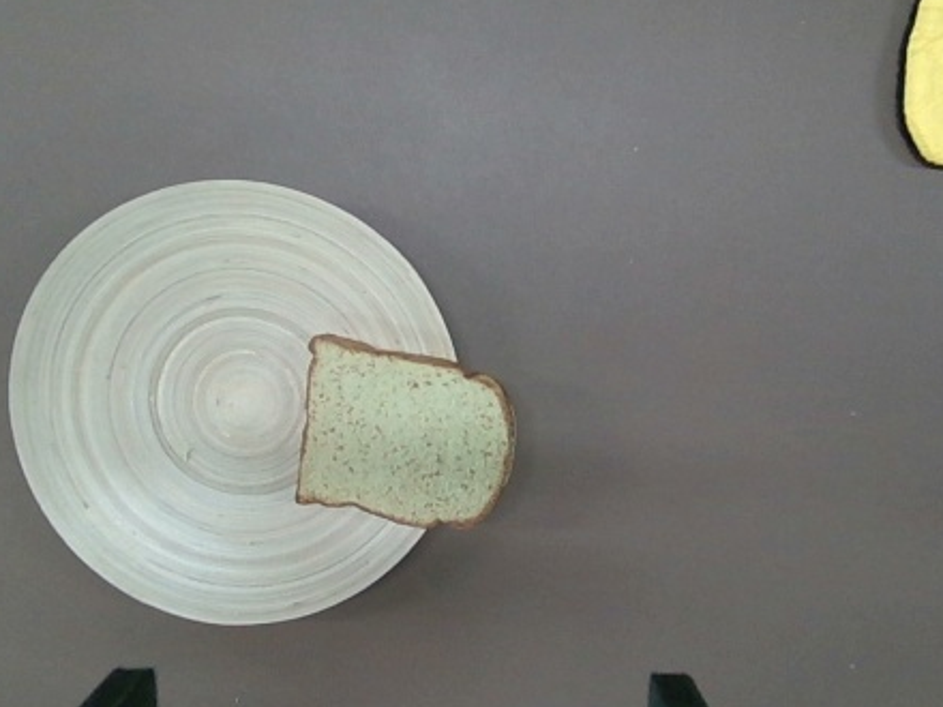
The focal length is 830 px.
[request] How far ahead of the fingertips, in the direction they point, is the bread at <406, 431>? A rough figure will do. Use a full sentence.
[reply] Ignoring sideways offset, the bread at <406, 431> is ahead of the fingertips along the gripper's pointing direction by 0.38 metres.
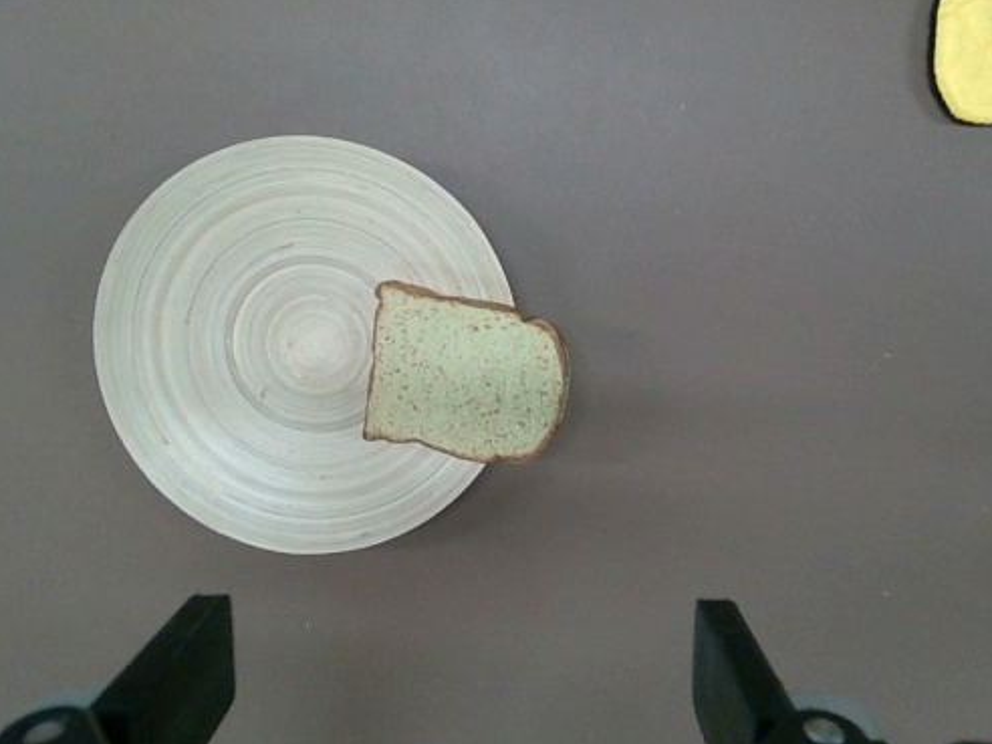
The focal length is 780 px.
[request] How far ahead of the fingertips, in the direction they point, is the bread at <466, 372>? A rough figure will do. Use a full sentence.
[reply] Ignoring sideways offset, the bread at <466, 372> is ahead of the fingertips along the gripper's pointing direction by 0.38 metres.
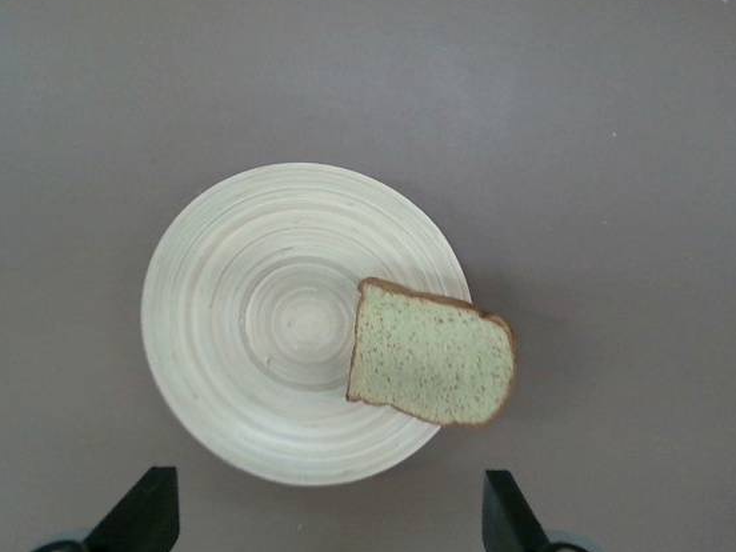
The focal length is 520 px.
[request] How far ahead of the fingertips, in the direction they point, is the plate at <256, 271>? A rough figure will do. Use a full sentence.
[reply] Ignoring sideways offset, the plate at <256, 271> is ahead of the fingertips along the gripper's pointing direction by 0.32 metres.
